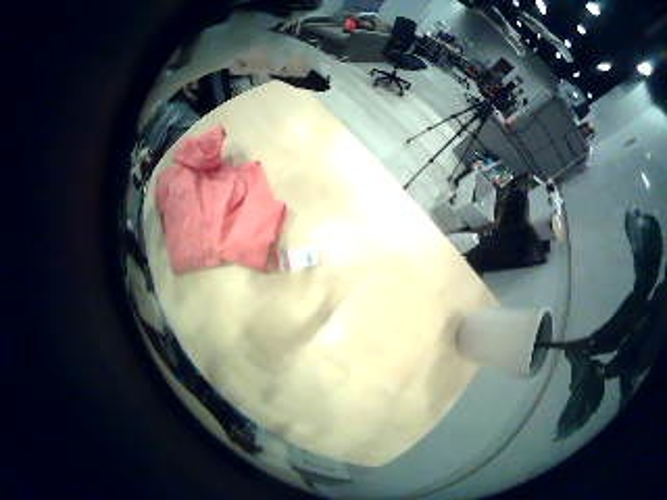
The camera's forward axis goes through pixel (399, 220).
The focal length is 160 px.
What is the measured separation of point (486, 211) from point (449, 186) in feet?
1.81

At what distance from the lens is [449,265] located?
16.37 inches

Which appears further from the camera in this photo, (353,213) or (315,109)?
(315,109)

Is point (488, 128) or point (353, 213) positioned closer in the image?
point (353, 213)

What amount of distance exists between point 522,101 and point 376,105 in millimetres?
2713

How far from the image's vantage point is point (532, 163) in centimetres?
132.3

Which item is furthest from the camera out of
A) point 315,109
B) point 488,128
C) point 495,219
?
point 488,128

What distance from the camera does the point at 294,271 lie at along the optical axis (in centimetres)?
25.5

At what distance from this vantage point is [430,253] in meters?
0.40

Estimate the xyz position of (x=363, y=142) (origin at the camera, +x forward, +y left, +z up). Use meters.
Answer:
(1.379, 0.351, 0.741)

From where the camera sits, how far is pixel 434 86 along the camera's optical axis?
275.2 centimetres

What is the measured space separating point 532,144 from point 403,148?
1403mm

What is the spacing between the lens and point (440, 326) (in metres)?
0.34

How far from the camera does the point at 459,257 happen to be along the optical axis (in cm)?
44.2

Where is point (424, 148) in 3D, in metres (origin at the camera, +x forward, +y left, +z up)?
(1.716, -0.275, 0.831)

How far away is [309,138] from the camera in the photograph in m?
0.35

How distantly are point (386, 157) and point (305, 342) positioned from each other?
1476mm

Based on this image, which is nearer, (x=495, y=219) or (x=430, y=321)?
(x=430, y=321)

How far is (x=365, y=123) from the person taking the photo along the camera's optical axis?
4.832 feet

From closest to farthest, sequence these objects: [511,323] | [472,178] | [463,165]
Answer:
[511,323], [472,178], [463,165]

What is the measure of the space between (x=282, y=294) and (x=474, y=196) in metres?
1.58

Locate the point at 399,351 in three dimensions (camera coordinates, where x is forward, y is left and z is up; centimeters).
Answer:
(28.4, 0.3, -29.2)

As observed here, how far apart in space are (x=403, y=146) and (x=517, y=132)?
1260mm
